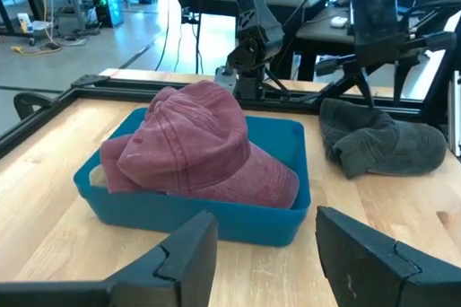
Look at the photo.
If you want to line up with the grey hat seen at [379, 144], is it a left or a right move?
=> Right.
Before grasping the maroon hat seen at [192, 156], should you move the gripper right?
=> No.
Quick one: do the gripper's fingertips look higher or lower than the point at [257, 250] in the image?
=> Higher.
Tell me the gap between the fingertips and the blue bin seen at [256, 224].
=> Approximately 19.7 cm.
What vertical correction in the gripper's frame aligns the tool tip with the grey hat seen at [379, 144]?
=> Down: 6.2 cm.
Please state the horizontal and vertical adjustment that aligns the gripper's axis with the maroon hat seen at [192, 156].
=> Left: 5.4 cm, down: 3.3 cm.
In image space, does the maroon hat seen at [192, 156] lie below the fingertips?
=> No.
